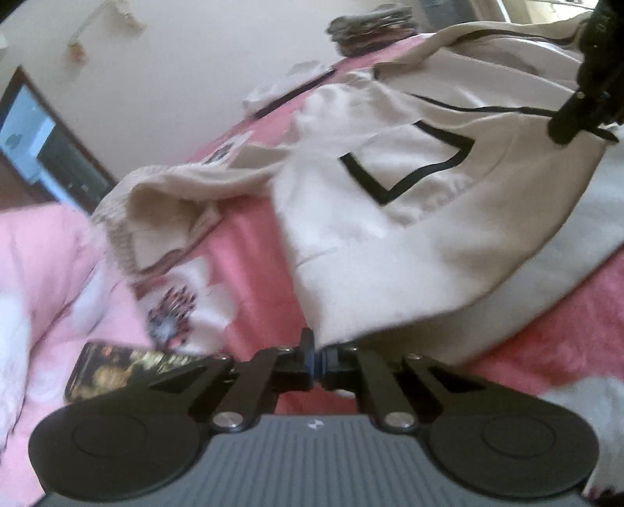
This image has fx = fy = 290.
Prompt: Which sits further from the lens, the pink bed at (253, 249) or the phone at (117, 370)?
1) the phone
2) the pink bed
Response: 2) the pink bed

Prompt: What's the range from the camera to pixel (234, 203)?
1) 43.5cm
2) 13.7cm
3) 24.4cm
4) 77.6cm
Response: 1) 43.5cm

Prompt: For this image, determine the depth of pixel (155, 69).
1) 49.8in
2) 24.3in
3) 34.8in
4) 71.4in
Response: 1) 49.8in

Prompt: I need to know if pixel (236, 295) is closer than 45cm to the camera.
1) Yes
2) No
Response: 1) Yes

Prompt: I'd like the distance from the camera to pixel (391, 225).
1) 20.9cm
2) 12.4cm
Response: 1) 20.9cm

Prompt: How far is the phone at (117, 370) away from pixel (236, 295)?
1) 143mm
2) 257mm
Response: 1) 143mm

